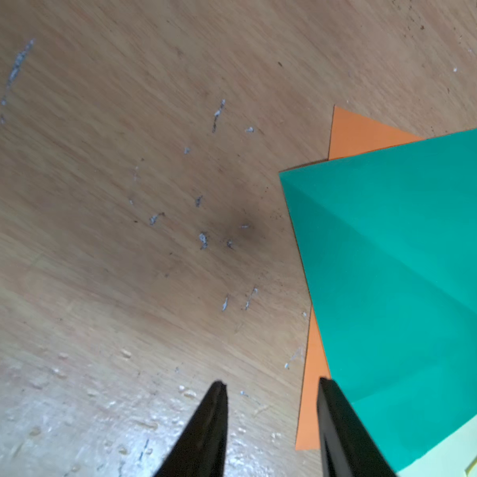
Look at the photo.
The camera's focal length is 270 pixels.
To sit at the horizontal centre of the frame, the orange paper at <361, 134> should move left.
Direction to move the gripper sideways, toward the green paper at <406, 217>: right.
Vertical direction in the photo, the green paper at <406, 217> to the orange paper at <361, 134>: up.
